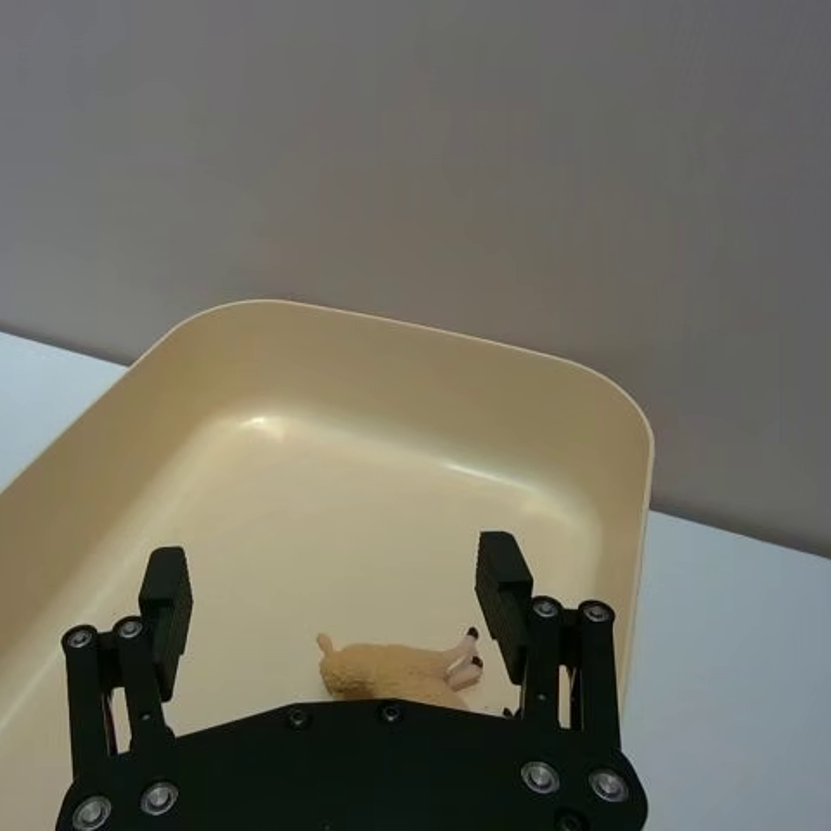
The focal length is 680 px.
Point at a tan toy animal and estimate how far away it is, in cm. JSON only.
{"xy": [362, 670], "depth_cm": 28.1}
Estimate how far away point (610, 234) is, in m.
0.270
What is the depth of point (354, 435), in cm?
39.7
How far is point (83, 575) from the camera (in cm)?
34.0
